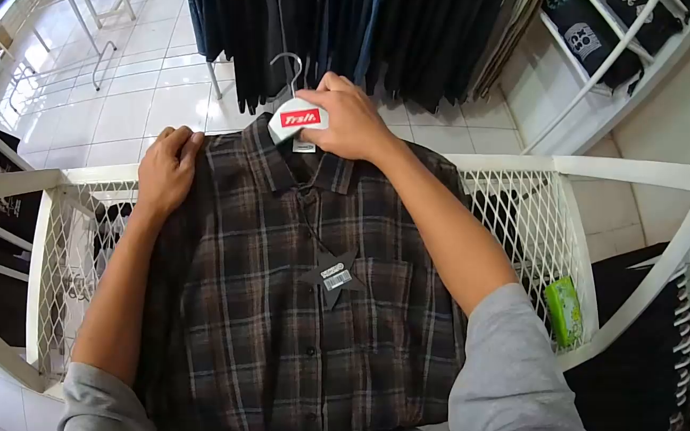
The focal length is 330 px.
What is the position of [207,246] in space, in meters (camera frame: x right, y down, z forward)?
(-0.173, 0.041, 0.390)

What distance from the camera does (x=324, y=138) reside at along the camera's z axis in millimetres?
409

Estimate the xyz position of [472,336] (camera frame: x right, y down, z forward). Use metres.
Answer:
(0.145, 0.134, 0.328)

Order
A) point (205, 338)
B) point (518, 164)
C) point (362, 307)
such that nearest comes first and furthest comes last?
point (205, 338) < point (362, 307) < point (518, 164)

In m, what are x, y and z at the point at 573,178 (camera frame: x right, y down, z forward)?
(0.463, -0.063, 0.536)

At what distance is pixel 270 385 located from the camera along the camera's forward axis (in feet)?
1.177

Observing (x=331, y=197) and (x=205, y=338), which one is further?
(x=331, y=197)

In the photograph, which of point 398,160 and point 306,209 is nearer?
point 398,160

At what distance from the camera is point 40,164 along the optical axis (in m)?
1.377

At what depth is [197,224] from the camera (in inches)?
15.56

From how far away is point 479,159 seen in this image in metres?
0.531

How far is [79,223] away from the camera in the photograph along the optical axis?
391 millimetres

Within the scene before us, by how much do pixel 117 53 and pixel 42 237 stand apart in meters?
2.119

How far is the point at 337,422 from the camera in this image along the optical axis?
359mm

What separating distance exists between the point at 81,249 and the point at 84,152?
1655 mm

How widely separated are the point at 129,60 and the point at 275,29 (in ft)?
4.577

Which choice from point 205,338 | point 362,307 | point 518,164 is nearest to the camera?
point 205,338

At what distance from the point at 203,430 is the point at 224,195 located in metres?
0.317

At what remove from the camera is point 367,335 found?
402mm

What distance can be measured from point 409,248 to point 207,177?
0.290 m

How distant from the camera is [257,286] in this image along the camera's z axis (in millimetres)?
408

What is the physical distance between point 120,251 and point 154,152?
13.3cm
